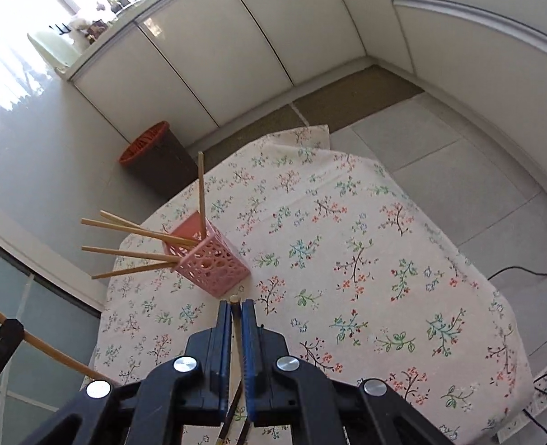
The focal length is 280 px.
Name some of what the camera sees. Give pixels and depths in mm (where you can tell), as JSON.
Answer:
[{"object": "floral tablecloth", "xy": [376, 259], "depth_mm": 328}, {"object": "pink lattice holder", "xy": [212, 267], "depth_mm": 368}, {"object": "chopstick", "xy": [235, 300]}]

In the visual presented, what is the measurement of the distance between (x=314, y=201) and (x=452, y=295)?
0.25 metres

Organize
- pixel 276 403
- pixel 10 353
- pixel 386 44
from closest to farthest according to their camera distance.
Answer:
pixel 276 403 < pixel 10 353 < pixel 386 44

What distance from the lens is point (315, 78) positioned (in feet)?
3.89

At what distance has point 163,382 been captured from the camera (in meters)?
0.06

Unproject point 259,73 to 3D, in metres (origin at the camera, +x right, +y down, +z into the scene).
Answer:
(-0.045, -0.661, 1.115)

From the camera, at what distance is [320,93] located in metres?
1.20

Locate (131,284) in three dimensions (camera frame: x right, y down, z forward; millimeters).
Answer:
(-302, 131, 528)

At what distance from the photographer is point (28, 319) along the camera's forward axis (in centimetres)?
35.6

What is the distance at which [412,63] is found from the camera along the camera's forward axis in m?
0.80

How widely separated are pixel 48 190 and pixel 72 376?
555 mm

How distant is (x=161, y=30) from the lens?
87.2 cm

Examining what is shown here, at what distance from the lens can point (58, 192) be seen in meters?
0.67

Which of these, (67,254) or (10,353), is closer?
(10,353)

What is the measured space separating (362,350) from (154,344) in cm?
32.5

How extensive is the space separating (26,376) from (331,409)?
1.835 feet

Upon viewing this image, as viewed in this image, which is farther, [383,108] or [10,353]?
[383,108]

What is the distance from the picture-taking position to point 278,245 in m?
0.41
